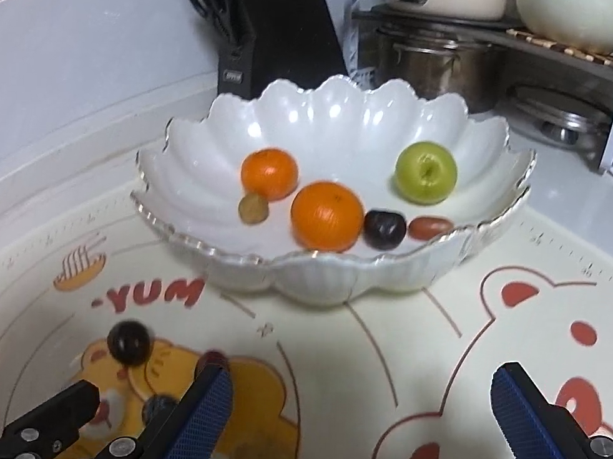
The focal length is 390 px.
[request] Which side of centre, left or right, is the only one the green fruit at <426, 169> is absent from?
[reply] left
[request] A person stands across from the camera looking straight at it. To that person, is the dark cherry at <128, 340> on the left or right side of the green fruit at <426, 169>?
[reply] right
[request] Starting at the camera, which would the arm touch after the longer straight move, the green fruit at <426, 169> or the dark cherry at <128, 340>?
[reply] the green fruit
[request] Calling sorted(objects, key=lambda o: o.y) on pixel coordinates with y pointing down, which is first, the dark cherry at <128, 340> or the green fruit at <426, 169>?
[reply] the green fruit
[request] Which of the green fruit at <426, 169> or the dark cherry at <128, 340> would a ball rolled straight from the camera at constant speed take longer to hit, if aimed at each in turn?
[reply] the green fruit
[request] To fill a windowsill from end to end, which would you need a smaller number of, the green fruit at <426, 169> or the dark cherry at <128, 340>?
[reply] the green fruit
